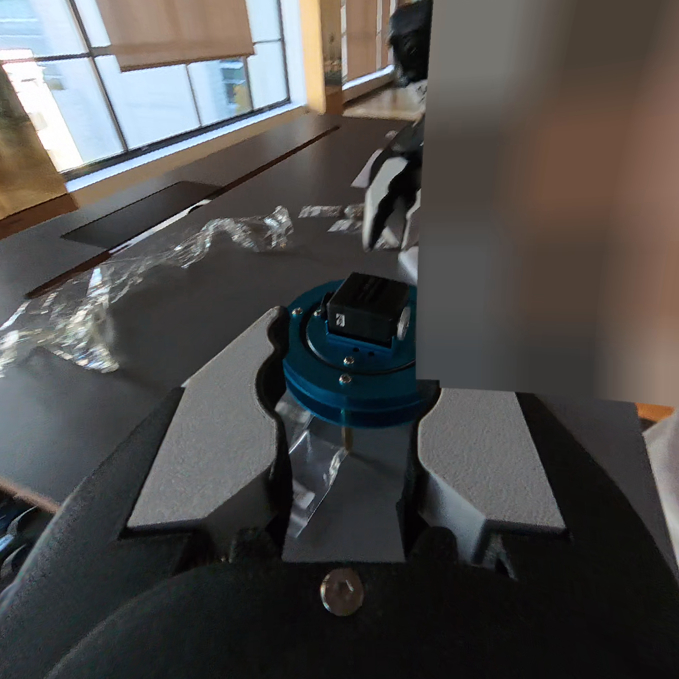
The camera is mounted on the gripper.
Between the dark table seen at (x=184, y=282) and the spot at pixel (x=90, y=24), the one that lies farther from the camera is the spot at pixel (x=90, y=24).
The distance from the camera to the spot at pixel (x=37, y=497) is 24 centimetres.
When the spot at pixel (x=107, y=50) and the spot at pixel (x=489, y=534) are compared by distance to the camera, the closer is the spot at pixel (x=489, y=534).
